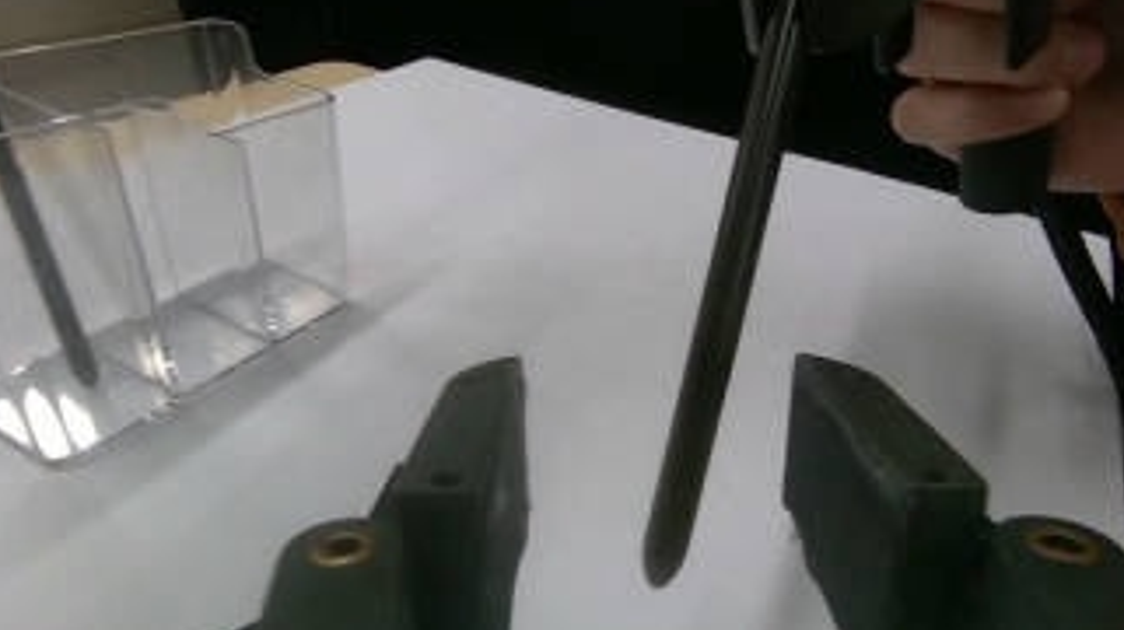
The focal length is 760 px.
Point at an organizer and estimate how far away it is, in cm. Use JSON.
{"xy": [159, 152], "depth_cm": 21.5}
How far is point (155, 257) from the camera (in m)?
0.228
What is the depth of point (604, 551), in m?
0.226
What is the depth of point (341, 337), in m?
0.296
